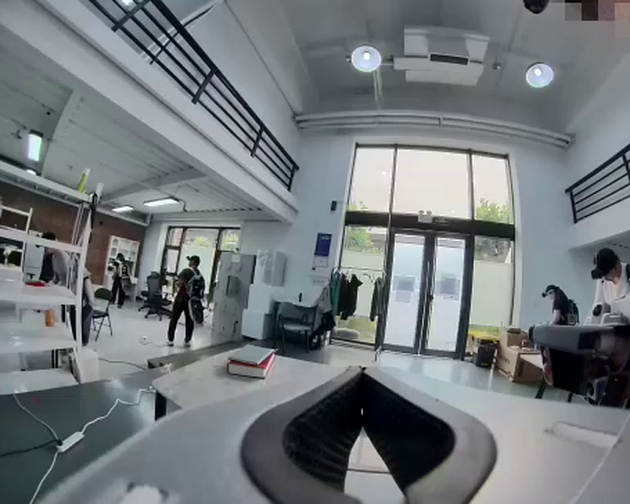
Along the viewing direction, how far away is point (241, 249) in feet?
15.8 ft.

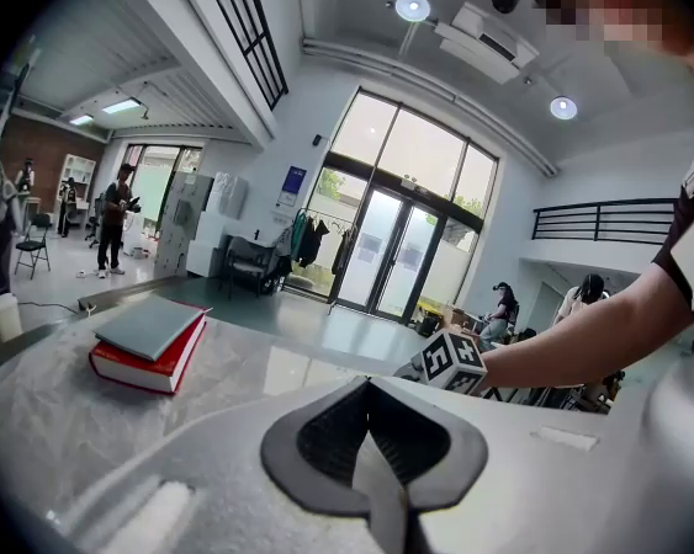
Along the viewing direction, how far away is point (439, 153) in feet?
10.5 ft.

